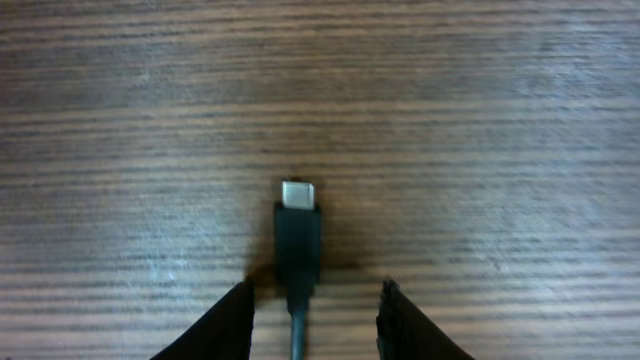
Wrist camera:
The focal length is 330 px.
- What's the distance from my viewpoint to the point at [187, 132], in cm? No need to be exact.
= 8
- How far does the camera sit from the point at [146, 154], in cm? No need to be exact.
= 8
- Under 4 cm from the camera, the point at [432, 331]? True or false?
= false
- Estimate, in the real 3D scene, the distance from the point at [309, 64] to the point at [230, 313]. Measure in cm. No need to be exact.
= 6
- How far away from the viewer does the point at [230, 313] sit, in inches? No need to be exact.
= 3
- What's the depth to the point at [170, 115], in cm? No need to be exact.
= 8
